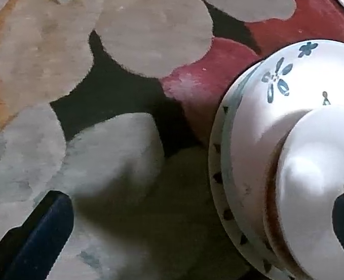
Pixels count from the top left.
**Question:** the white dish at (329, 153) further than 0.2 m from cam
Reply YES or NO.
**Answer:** NO.

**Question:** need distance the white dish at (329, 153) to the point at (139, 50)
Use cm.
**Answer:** ~17.3 cm

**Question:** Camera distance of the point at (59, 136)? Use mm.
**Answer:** The camera is 227 mm from the point at (59, 136).

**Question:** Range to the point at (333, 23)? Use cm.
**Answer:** That's 30.8 cm.

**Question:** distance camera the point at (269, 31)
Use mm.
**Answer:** Roughly 287 mm from the viewpoint.

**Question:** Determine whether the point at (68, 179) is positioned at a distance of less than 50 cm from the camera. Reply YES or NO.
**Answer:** YES.

